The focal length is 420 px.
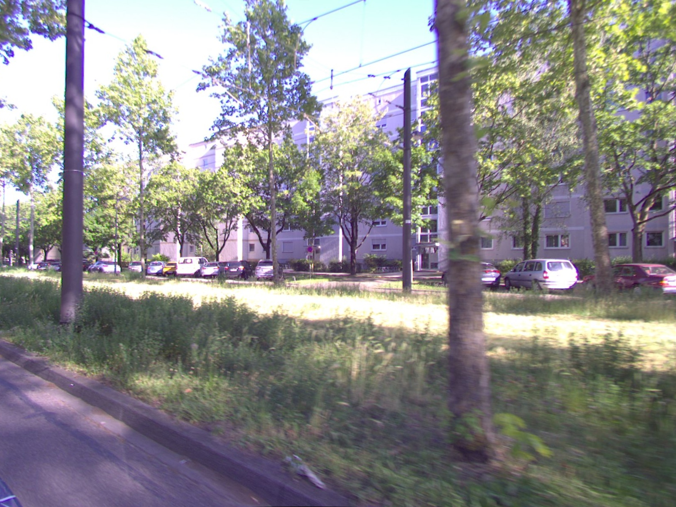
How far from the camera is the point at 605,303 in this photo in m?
11.2

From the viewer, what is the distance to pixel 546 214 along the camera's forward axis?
39.2 m

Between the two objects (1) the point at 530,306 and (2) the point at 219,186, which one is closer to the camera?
(1) the point at 530,306

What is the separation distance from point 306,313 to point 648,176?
24.3m

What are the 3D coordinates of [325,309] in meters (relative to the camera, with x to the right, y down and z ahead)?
(-0.33, 1.40, 10.81)

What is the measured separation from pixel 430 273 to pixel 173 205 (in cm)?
2907

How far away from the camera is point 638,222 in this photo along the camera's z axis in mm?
35448

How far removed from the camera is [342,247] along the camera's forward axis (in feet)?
166

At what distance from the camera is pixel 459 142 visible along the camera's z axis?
285cm

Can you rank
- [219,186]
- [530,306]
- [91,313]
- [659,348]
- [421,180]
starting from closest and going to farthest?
[659,348]
[91,313]
[530,306]
[421,180]
[219,186]

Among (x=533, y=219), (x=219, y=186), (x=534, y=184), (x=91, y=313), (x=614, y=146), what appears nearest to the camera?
(x=91, y=313)

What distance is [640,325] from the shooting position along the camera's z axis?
917cm

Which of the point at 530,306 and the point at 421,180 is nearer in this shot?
the point at 530,306

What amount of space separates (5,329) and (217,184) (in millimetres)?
35465

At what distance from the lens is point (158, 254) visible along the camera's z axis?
7528 cm

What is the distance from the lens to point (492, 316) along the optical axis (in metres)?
10.3

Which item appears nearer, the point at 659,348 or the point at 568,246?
the point at 659,348

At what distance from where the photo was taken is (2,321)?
7622 millimetres

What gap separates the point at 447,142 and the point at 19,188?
6341 centimetres

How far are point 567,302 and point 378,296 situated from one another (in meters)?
5.76

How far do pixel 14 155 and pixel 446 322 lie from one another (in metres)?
53.2

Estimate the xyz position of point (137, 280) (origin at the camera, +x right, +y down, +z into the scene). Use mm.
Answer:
(-12213, 1593, 24769)

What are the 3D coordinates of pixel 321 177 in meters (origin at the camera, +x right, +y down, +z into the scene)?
(-1.41, -6.26, 35.81)
